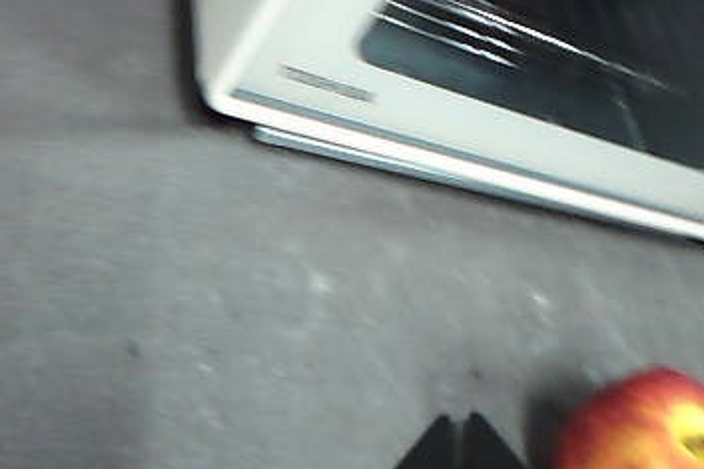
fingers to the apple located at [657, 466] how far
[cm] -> 23.7 cm away.
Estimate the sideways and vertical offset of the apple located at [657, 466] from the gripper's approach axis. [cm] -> It's 7.2 cm right and 13.4 cm down.
